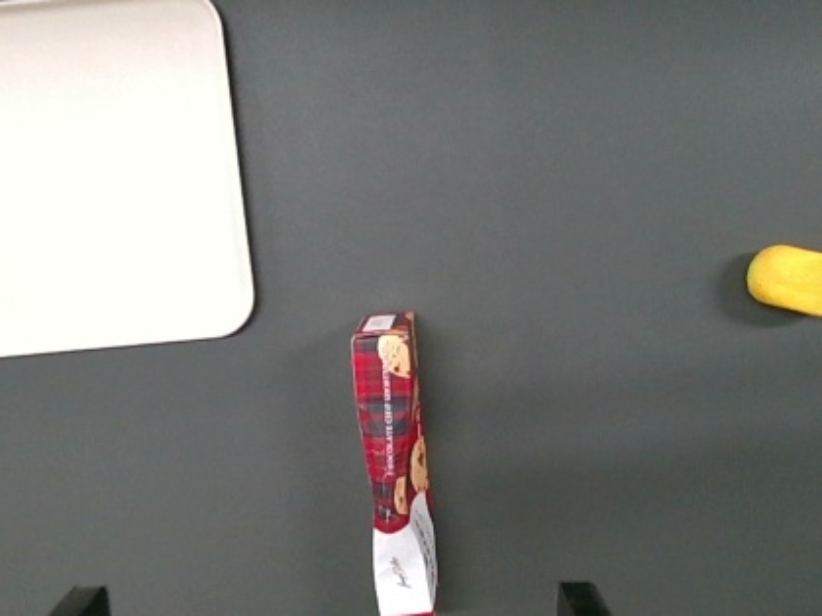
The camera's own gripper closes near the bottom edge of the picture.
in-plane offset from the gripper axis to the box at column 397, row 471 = Right by 23 mm, then down by 99 mm.
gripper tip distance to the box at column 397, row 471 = 377 mm.
